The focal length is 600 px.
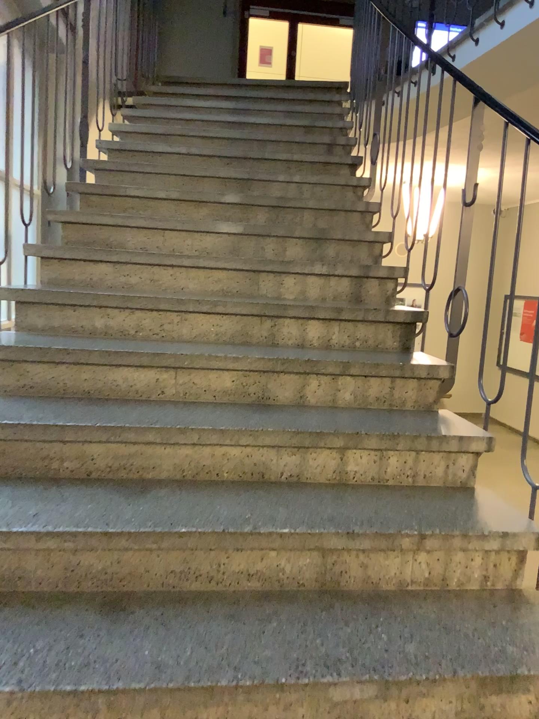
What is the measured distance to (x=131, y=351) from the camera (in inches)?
77.8

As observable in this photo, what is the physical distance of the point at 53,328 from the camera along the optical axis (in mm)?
2188

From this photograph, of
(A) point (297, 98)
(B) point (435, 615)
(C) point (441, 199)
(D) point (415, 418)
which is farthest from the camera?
(A) point (297, 98)

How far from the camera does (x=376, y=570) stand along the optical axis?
4.86ft

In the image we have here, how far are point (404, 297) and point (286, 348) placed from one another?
24.5 inches

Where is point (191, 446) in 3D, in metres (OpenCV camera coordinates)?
(-0.22, 0.27, 1.71)

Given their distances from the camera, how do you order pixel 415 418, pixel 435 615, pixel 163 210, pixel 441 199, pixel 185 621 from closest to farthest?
1. pixel 185 621
2. pixel 435 615
3. pixel 415 418
4. pixel 441 199
5. pixel 163 210

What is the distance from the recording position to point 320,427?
181cm

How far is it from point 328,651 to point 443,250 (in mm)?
1521

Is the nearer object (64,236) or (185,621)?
(185,621)

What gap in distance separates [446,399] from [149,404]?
1.01 m

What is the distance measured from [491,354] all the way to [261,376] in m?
0.74

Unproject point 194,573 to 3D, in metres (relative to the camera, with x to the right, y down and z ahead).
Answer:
(-0.18, 0.53, 1.44)

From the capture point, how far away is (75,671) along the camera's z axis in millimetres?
1132

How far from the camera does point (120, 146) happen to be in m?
3.65

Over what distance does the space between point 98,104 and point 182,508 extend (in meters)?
2.84

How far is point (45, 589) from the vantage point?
1.39m

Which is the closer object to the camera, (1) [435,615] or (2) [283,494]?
(1) [435,615]

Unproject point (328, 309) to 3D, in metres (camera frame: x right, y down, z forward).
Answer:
(0.23, -0.17, 2.32)

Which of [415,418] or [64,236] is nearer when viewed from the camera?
[415,418]

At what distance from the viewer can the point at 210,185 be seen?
3215mm

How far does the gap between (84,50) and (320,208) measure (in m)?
1.65

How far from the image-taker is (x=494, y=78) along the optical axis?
3.78 meters
